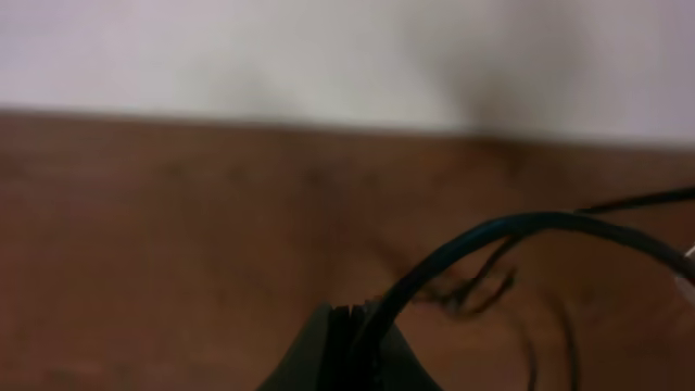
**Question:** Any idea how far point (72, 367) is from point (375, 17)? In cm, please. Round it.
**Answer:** 51 cm.

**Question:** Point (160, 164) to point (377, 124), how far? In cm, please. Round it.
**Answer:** 34 cm.

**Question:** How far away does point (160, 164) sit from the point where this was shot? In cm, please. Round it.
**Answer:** 49 cm.

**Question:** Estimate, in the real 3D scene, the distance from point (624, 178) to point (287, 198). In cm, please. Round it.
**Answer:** 61 cm.

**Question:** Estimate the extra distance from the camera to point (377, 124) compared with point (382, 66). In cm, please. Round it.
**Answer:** 10 cm.

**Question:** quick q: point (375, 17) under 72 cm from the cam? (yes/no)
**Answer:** Yes.

